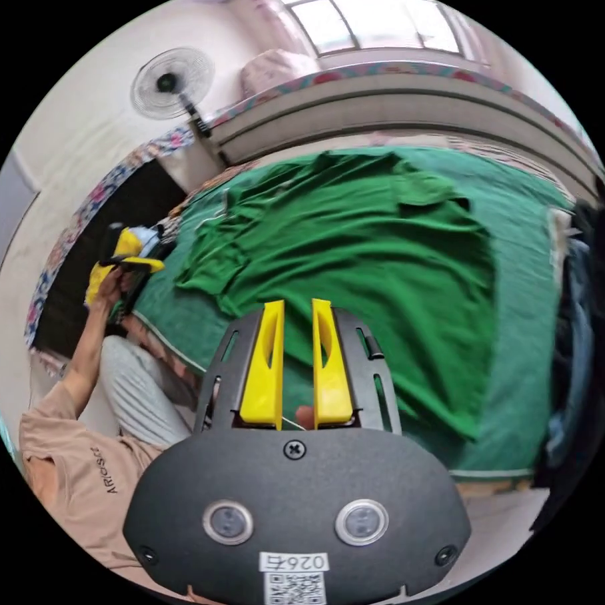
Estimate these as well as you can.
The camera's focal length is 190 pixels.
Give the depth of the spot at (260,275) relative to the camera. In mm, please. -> Depth: 418 mm.
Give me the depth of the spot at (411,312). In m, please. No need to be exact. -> Somewhere near 0.25 m.
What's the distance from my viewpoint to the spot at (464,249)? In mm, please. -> Roughly 244 mm.
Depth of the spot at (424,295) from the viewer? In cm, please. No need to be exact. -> Estimated at 26 cm.
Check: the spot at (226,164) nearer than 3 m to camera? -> yes
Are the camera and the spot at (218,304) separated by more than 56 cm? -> no
